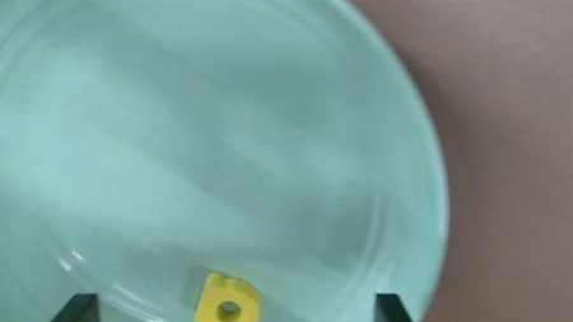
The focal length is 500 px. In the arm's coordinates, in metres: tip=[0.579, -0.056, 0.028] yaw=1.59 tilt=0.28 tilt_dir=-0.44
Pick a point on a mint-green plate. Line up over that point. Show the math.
Mint-green plate: at (141, 107)
Spot straight below the gripper: (253, 249)
Error right in the image ≈ -0.041 m
Error up in the image ≈ 0.058 m
Image right, in the arm's axes = (cos(yaw), sin(yaw)) = (cos(1.59), sin(1.59)) = (-0.019, 1.000)
Image up, in the arm's axes = (-sin(yaw), cos(yaw)) = (-1.000, -0.019)
Move = error right × image right + error up × image up = -0.041 × (-0.019, 1.000) + 0.058 × (-1.000, -0.019) = (-0.057, -0.042) m
Goal = tip + move = (0.579, -0.056) + (-0.057, -0.042) = (0.522, -0.098) m
Distance to move = √((-0.057)² + (-0.042)²) = 0.071 m
Already lined up (within 0.02 m)? 0.071 ≥ 0.02, so no
